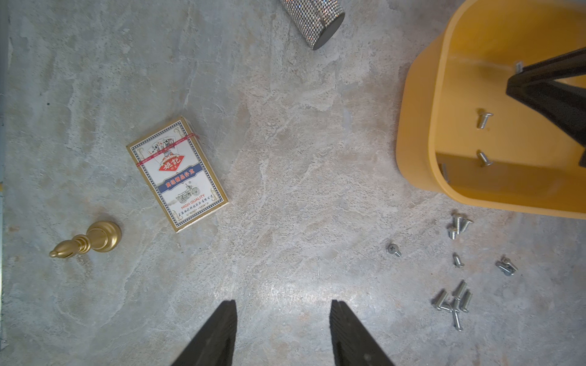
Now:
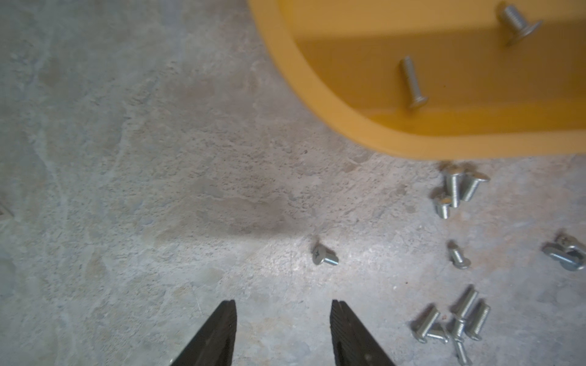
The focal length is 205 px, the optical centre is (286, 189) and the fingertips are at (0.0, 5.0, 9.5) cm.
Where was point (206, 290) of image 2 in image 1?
[325, 262]
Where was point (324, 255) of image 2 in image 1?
[396, 249]
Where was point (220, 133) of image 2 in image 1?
[355, 178]
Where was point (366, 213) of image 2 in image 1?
[416, 231]
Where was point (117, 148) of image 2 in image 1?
[302, 175]
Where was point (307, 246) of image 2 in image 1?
[385, 244]
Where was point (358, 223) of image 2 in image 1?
[411, 235]
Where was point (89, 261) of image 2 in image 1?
[264, 234]
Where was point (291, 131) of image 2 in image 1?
[388, 183]
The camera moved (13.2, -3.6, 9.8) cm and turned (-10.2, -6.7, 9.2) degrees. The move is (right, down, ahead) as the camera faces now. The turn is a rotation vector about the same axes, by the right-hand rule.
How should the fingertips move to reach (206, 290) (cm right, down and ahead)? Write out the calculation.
Match in image 1: (325, 262)
Lens distortion: small
With the camera's turn undone = (325, 262) rotated by (10.2, 6.7, -9.2) degrees = (356, 216)
Parallax in x = 356 - 206 = 150 px
Pixels from centre = 356 - 286 = 70 px
Depth = (focal length × move right - pixels from centre × move ahead) / parallax = (205 × 13.2 - 70 × 9.8) / 150 = (2706 - 686) / 150 = 2020 / 150 = 13.5 cm
Right of the camera ≈ -5.3 cm
Down from the camera ≈ 6.2 cm
From the fingertips = (right, down, depth) - fingertips = (-5.3, 6.2, 13.5) - (0.0, 5.0, 9.5) = (-5.3, 1.2, 4.0) cm
Between the fingers? no
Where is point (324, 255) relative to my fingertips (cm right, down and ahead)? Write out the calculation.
Match in image 1: (396, 249)
Lens distortion: small
With the camera's turn undone = (396, 249) rotated by (10.2, 6.7, -9.2) degrees = (431, 193)
Parallax in x = 431 - 324 = 107 px
Pixels from centre = 431 - 286 = 145 px
Depth = (focal length × move right - pixels from centre × move ahead) / parallax = (205 × 13.2 - 145 × 9.8) / 107 = (2706 - 1421) / 107 = 1285 / 107 = 12.0 cm
Right of the camera ≈ 2.2 cm
Down from the camera ≈ 3.6 cm
From the fingertips = (right, down, depth) - fingertips = (2.2, 3.6, 12.0) - (0.0, 5.0, 9.5) = (2.2, -1.4, 2.5) cm
Between the fingers? no
